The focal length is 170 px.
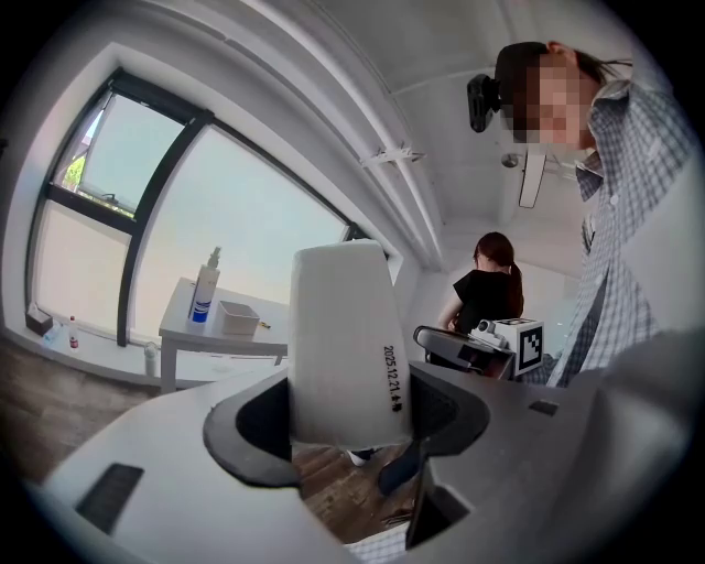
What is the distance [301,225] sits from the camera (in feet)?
4.662

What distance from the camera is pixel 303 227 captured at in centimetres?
144.1

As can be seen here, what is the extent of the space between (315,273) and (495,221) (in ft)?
12.006

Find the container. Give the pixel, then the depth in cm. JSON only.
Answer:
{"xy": [239, 318], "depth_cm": 45.1}

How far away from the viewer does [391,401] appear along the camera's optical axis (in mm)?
79

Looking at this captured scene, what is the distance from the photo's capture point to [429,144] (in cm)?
167.2

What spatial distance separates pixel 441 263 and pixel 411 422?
2724 mm

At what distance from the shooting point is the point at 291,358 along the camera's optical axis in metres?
0.090

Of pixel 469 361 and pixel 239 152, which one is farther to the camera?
pixel 239 152

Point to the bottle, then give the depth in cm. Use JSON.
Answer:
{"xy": [204, 290], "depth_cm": 36.9}

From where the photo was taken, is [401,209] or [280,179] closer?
[280,179]

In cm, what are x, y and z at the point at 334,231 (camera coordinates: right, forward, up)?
(-18.2, 170.9, 52.8)

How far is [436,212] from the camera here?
2591mm

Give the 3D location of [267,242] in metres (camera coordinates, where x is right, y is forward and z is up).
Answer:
(-0.680, 1.237, 0.313)

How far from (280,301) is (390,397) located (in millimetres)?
1540

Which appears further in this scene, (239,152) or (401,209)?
(401,209)

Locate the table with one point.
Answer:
(188, 332)

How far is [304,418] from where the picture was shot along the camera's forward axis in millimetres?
75

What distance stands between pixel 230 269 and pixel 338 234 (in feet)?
3.634

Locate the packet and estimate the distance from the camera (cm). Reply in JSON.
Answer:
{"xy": [344, 343], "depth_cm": 9.2}

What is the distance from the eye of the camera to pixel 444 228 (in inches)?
114.82
